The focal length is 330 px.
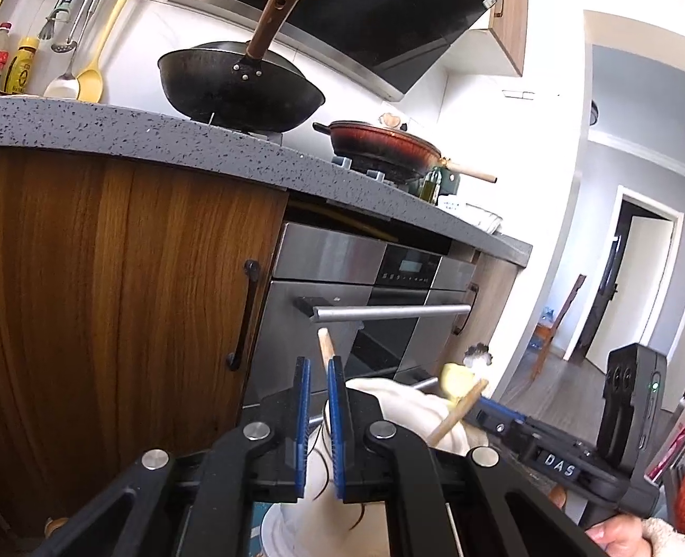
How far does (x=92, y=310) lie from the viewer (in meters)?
0.265

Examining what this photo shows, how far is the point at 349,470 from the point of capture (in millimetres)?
70

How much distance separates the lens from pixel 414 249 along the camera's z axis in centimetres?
60.1

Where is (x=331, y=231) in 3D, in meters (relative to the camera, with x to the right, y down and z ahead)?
(-0.015, -0.065, 0.447)

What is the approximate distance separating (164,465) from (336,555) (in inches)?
5.53

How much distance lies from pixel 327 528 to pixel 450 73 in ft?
5.622

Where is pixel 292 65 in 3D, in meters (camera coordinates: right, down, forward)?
(-0.087, -0.414, 0.529)

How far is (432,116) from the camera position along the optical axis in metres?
1.343

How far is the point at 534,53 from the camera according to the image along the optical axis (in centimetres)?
97.8

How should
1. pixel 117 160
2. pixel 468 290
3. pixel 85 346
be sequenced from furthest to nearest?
pixel 468 290
pixel 85 346
pixel 117 160

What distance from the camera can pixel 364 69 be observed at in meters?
0.946

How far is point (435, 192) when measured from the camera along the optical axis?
1111mm

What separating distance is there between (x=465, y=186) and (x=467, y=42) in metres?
0.624

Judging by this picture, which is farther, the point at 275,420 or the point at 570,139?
the point at 570,139

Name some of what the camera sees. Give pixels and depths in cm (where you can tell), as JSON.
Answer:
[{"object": "wooden chopstick", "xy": [325, 344]}, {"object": "cream vase", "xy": [394, 405], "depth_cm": 18.4}]

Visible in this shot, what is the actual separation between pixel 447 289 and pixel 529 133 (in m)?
0.842

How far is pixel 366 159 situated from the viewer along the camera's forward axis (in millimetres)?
795

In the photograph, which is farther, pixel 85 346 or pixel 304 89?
pixel 304 89
